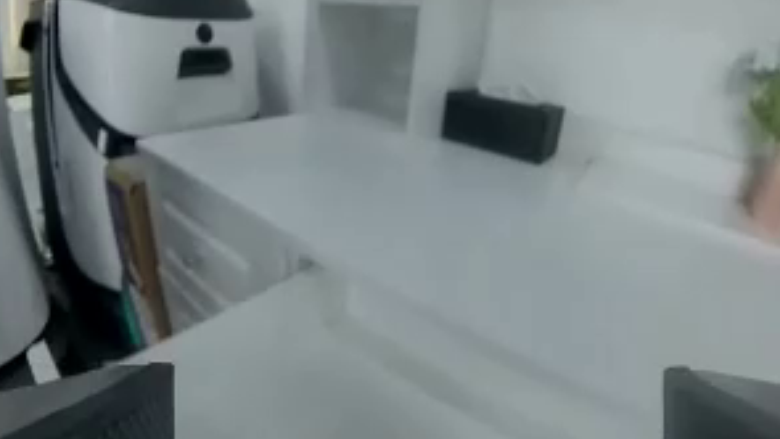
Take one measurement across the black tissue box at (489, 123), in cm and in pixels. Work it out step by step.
True span: about 22.0 cm
Opposite edges: (446, 116), (558, 136)
Apparent span = sqrt((558 - 446)^2 + (136 - 116)^2) = 114 px
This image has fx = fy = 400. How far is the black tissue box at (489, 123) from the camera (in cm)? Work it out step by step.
Depth = focal length * true span / apparent span = 400 * 22.0 / 114 = 77.2 cm
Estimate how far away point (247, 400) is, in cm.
32.4
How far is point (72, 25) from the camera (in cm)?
71.9
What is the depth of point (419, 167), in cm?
62.5
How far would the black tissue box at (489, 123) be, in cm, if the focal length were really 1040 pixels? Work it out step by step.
Depth = focal length * true span / apparent span = 1040 * 22.0 / 114 = 200.7 cm
